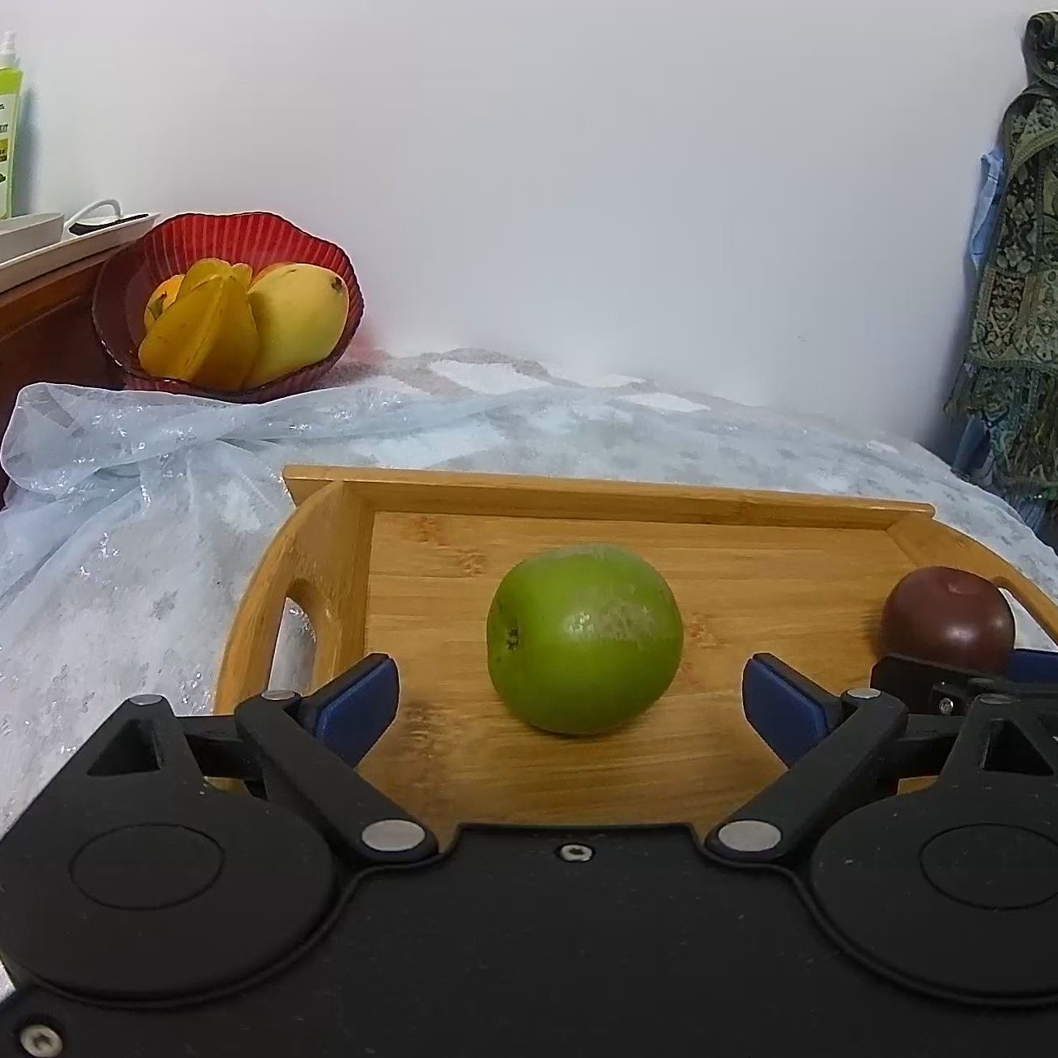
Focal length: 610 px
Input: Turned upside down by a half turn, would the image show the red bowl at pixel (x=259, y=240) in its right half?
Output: yes
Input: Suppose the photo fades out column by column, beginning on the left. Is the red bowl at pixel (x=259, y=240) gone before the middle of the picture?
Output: yes
